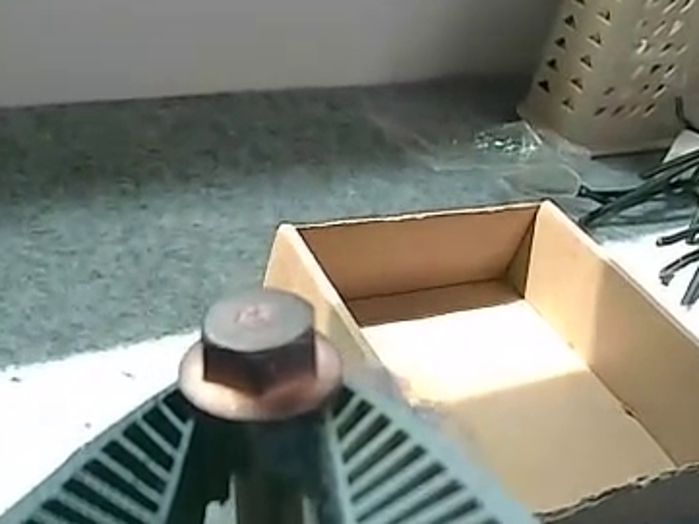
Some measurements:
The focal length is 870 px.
Q1. Work out how far the upright bolt at (258,341) is from the camera's viewpoint. (in mm)
A1. 113 mm

Q2. closer to camera: the spot at pixel (690,397) or the spot at pixel (8,171)?
A2. the spot at pixel (690,397)

Q3. Give me the depth of the spot at pixel (361,205). (in mm)
A3. 489 mm

Q4. Camera-to-spot at pixel (527,238) range, in mm?
A4. 445 mm

Q5. Taking the spot at pixel (605,461) as the reference, how far behind it is the spot at pixel (527,234) in depth, in mm?
A5. 68 mm

Q6. does the camera sit more than 400 mm from the spot at pixel (539,89)
Return a boolean.
A6. true

